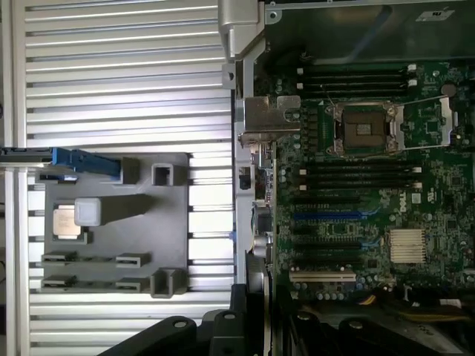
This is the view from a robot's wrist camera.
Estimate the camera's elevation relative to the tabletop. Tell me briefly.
The camera is at 42.2 centimeters.
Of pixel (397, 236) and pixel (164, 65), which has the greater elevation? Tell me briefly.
It's pixel (397, 236).
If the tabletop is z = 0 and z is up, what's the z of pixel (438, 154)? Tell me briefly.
Its height is 1.5 centimeters.
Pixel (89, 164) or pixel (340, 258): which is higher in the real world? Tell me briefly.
Pixel (89, 164) is higher.
